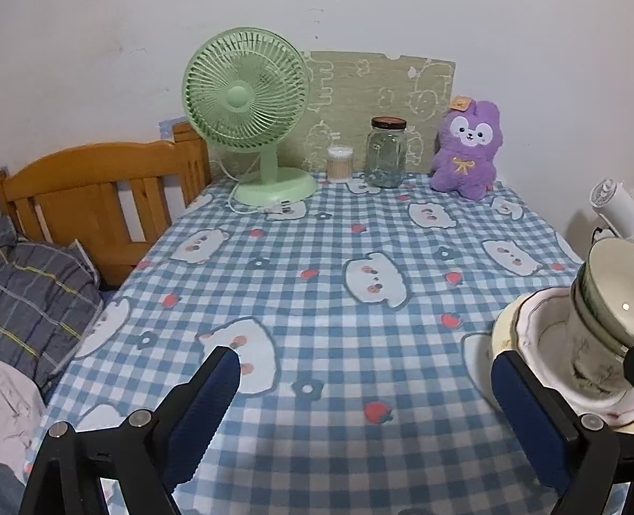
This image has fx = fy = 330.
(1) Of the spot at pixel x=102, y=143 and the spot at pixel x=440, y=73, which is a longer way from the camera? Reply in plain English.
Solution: Given the spot at pixel x=102, y=143 and the spot at pixel x=440, y=73, the farther one from the lens is the spot at pixel x=102, y=143.
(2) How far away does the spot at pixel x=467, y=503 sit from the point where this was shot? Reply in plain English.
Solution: From where the picture was taken, the spot at pixel x=467, y=503 is about 171 millimeters away.
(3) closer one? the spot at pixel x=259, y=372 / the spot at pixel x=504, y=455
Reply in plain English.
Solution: Between the spot at pixel x=504, y=455 and the spot at pixel x=259, y=372, the nearer to the camera turns out to be the spot at pixel x=504, y=455.
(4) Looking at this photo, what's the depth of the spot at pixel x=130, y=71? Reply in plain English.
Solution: Relative to the camera, the spot at pixel x=130, y=71 sits at a depth of 616 millimeters.
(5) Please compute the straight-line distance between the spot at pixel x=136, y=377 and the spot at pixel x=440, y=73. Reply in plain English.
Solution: The Euclidean distance from the spot at pixel x=136, y=377 to the spot at pixel x=440, y=73 measures 749 millimeters.
